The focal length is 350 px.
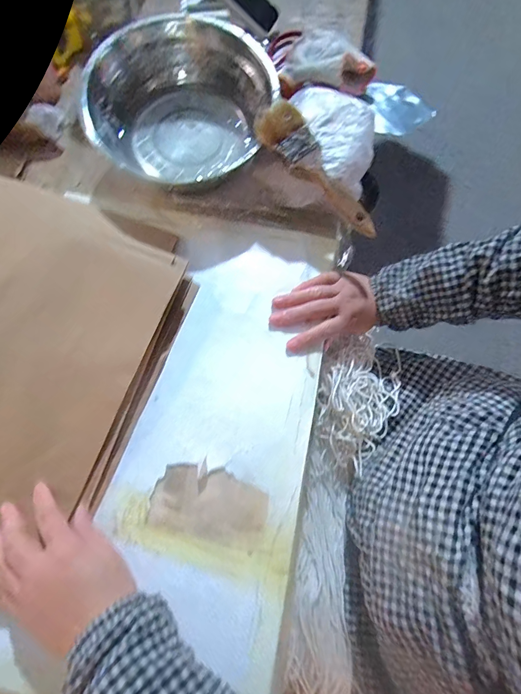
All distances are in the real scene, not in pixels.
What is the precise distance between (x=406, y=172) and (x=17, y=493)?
1437mm

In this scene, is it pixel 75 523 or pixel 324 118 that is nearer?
pixel 75 523

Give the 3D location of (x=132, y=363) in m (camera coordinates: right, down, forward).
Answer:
(-0.138, 0.018, 0.372)

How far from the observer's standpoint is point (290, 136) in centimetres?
39.6

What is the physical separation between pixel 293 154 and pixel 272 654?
50.7 cm

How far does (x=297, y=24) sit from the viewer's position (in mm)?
594

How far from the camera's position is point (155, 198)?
1.536ft

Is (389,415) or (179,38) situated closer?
(389,415)

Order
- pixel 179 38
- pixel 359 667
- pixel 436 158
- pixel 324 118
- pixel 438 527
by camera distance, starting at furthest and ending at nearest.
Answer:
pixel 436 158 → pixel 179 38 → pixel 324 118 → pixel 359 667 → pixel 438 527

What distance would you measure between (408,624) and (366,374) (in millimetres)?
252

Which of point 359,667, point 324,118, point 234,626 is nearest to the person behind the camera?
point 234,626

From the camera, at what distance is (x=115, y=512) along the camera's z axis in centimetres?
34.6

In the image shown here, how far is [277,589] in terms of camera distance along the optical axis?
331 millimetres

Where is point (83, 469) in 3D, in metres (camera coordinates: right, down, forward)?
(-0.175, 0.122, 0.343)

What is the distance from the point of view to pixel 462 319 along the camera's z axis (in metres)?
0.394

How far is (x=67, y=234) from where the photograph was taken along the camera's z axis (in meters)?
0.391

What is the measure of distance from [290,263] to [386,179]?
42.19 inches

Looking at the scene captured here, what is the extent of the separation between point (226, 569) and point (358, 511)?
148mm

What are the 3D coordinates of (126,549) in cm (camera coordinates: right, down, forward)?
(-13.0, 19.6, 33.6)

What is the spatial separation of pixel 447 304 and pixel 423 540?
24.2 cm

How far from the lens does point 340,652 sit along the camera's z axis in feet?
1.236

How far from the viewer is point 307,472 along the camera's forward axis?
42.0cm

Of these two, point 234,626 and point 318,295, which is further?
point 318,295
